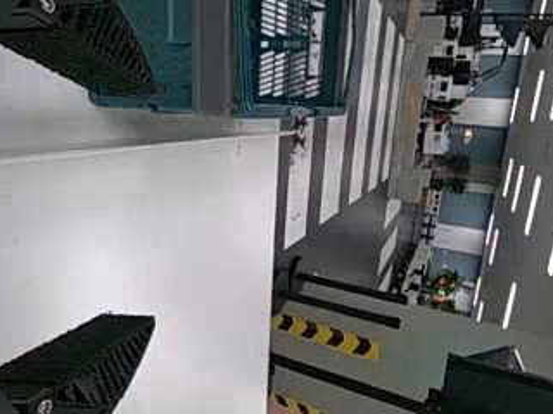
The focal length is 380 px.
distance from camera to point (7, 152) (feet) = 1.0
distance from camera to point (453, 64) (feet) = 26.7
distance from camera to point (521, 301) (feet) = 22.9
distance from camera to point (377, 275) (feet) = 23.4
